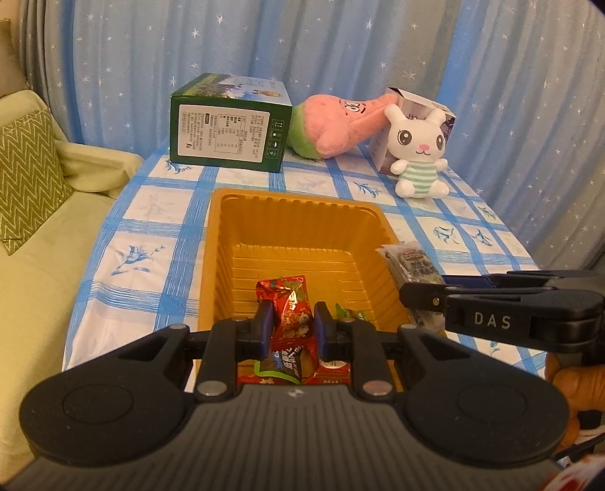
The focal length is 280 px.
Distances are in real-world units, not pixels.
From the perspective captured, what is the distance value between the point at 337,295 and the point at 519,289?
0.221 m

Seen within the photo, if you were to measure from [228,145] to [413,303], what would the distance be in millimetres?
392

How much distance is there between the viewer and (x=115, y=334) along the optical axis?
0.725 ft

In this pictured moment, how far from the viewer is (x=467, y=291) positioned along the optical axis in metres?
0.136

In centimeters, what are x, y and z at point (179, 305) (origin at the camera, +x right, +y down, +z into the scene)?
(-11.8, 6.8, 26.6)

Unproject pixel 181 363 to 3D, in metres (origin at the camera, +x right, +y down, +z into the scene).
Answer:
(-0.036, 0.040, 0.080)

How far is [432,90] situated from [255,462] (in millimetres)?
847

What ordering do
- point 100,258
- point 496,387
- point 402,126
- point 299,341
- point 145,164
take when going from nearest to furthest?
point 496,387 < point 299,341 < point 100,258 < point 145,164 < point 402,126

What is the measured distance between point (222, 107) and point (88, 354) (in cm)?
39.2

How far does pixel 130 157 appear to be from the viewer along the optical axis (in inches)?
31.44

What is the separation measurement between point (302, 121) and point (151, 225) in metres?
0.352

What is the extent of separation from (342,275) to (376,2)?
740mm

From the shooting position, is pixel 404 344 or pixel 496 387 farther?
pixel 404 344

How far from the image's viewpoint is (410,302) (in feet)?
0.611

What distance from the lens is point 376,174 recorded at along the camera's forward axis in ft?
1.913

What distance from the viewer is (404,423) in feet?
0.155

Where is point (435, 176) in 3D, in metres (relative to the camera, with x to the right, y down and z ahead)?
(0.278, -0.123, 0.503)

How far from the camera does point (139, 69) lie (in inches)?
28.64

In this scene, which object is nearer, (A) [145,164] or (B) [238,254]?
(B) [238,254]

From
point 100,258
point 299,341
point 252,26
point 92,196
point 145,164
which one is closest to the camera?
point 299,341

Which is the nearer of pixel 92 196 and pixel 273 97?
pixel 273 97

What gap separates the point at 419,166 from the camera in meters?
0.492

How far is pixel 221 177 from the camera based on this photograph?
1.488ft
